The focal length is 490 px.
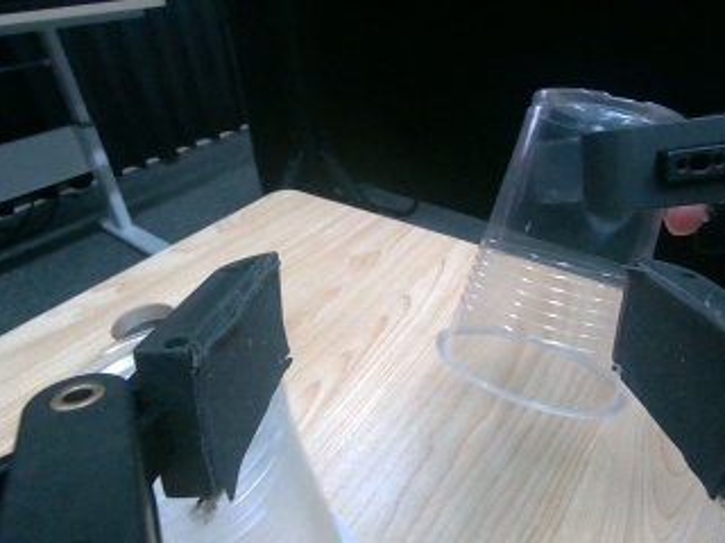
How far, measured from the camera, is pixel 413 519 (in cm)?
26.4

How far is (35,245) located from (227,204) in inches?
25.54

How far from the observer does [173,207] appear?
6.467 ft

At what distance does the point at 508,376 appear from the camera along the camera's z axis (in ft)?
0.508

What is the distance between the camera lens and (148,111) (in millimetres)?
2169

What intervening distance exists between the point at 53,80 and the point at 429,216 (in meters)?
1.416

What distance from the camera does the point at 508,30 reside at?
95.3cm

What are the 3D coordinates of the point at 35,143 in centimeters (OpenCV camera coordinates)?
(-95.6, -37.6, 152.5)

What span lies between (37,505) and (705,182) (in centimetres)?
15.3

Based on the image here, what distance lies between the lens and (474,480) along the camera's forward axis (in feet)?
0.914

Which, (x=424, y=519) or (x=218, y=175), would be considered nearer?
(x=424, y=519)

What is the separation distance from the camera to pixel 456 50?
1.056m

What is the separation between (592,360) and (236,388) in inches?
4.40

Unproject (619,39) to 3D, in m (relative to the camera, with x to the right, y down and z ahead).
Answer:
(0.450, -0.407, 0.820)

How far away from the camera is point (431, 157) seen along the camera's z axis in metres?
1.263

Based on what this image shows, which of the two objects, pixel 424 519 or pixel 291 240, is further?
pixel 291 240

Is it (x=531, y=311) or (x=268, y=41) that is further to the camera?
(x=268, y=41)

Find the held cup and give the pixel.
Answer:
(542, 281)
